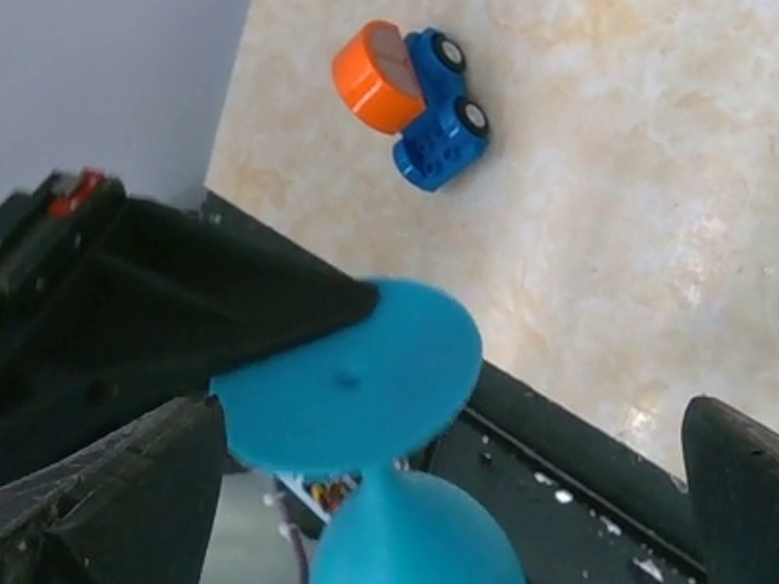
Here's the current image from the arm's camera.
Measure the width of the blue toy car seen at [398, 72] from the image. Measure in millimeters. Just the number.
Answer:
100
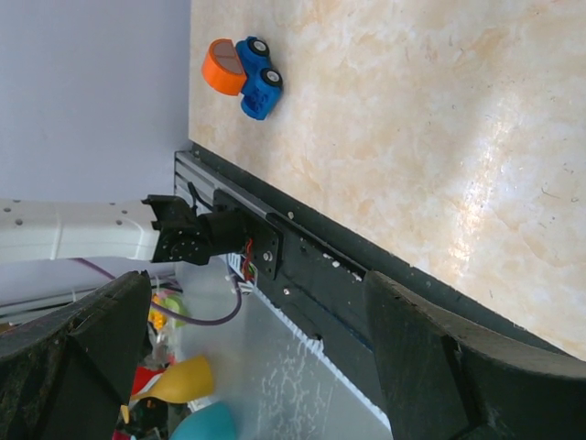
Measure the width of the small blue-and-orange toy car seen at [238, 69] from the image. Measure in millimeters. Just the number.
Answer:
104
